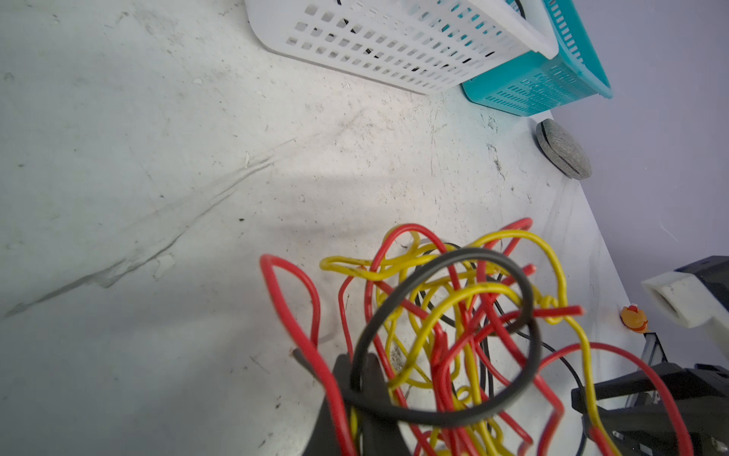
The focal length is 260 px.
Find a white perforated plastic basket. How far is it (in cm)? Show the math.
Location: (416, 45)
Opposite edges: (267, 46), (557, 46)
Span in pixels = 557 - 267 = 290 px
Real span ≈ 22.0 cm
Depth = focal length × real span / span in pixels = 260 × 22.0 / 290 = 19.7 cm
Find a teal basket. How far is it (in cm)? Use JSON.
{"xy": [530, 84], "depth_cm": 30.0}
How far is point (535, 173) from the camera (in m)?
0.40
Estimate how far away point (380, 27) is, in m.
0.16
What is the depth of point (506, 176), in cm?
34.1
